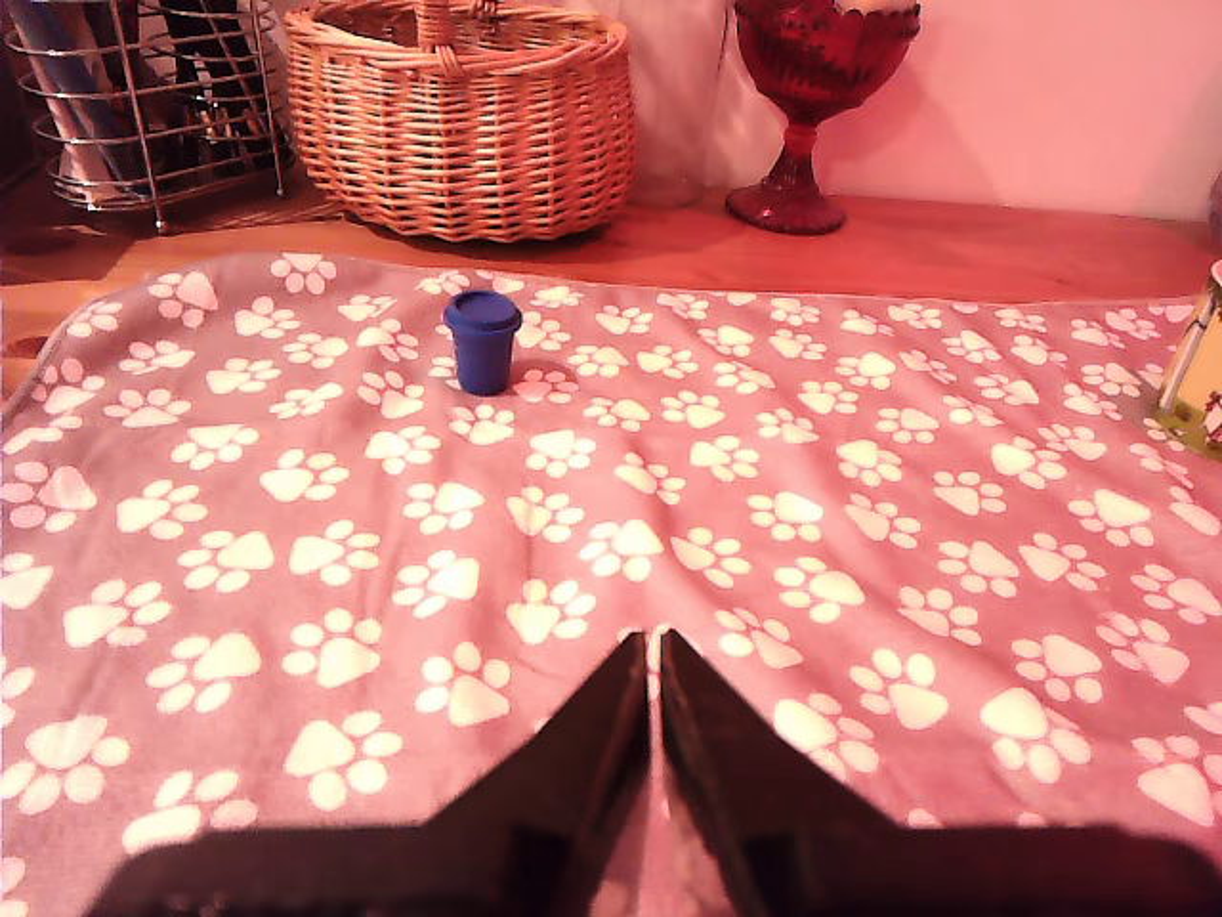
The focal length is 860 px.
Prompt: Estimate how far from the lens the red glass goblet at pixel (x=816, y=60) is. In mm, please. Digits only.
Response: 582

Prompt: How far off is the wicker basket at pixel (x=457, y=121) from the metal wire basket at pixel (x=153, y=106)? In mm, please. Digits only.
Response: 193

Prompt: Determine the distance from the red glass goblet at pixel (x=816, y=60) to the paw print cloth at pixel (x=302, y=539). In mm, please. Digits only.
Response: 476

